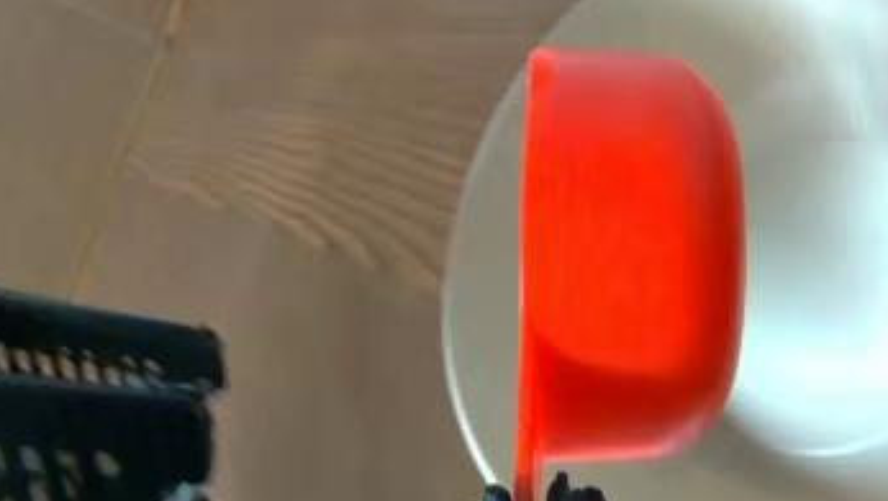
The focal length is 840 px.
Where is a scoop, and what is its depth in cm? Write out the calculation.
Position in the image: (635, 206)
Endpoints: (626, 458), (637, 55)
Size in the image = sqrt((637 - 626)**2 + (458 - 55)**2) = 403 px
Physical size ~ 5.2 cm
Distance = focal length * physical size / size in the image = 840 * 5.2 / 403 = 10.8 cm
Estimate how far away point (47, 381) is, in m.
0.130
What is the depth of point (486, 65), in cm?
44.3
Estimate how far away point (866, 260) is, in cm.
22.9
